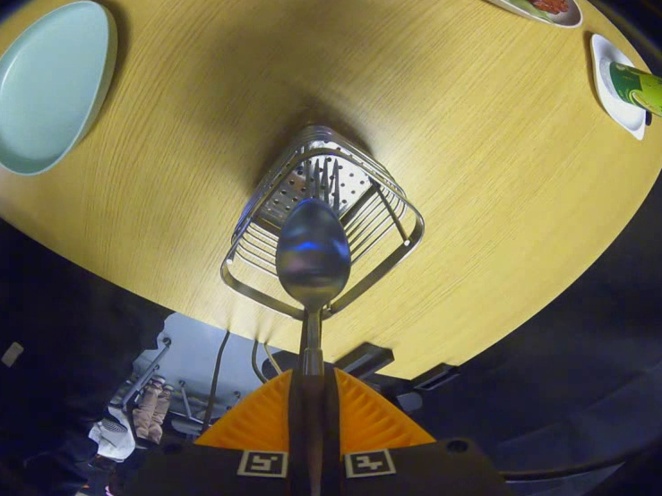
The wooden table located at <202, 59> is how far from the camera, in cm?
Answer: About 15.6 centimetres from the camera.
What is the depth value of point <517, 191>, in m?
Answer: Looks like 0.235 metres.
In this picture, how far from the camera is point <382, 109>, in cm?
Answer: Point <382, 109> sits about 19.3 centimetres away.
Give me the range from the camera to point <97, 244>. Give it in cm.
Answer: It's about 24.6 centimetres away.
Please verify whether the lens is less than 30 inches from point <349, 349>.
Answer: Yes.
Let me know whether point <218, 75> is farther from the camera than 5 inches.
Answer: Yes.
